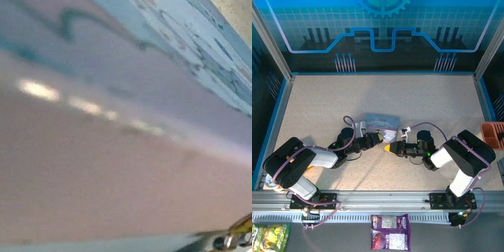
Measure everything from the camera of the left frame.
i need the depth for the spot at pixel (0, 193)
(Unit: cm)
~4.3 cm.
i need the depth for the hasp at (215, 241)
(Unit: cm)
~7.5 cm.
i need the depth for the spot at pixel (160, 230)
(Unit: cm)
~6.1 cm.
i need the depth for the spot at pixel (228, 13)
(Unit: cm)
~47.3 cm.
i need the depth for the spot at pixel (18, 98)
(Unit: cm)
~3.5 cm.
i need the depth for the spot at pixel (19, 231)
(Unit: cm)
~4.9 cm.
